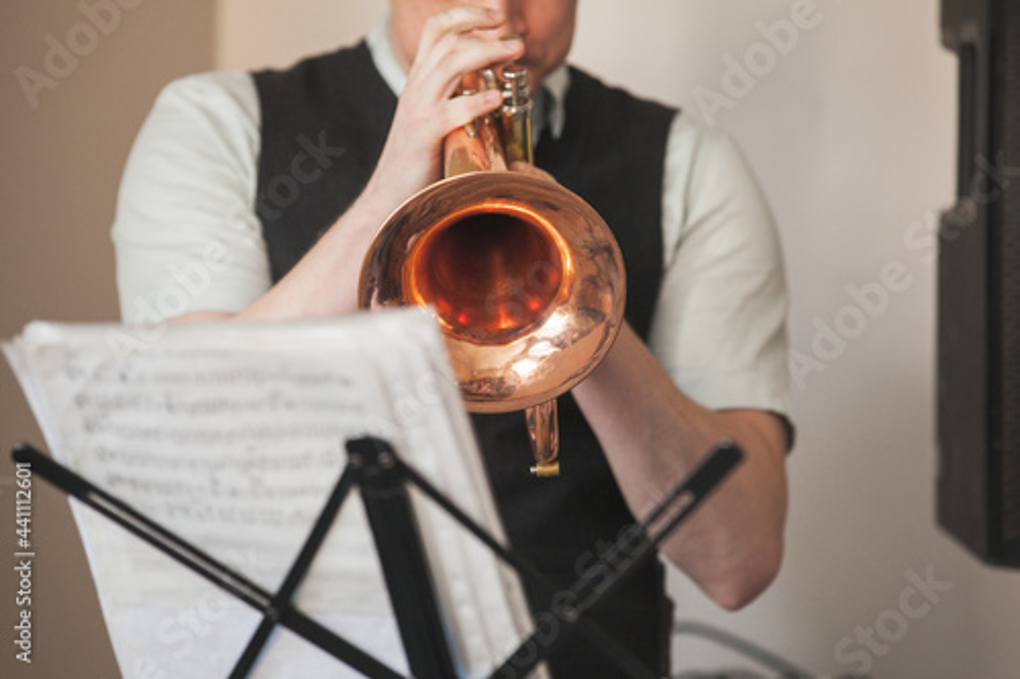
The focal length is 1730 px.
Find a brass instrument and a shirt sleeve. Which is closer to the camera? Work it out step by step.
Brass instrument: pixel (504, 270), depth: about 99.5 cm
Shirt sleeve: pixel (721, 278), depth: about 117.3 cm
Depths: 99.5 < 117.3
Closer to the camera: brass instrument
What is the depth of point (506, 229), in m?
1.02
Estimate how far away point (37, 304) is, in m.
1.28
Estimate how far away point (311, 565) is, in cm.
71.7
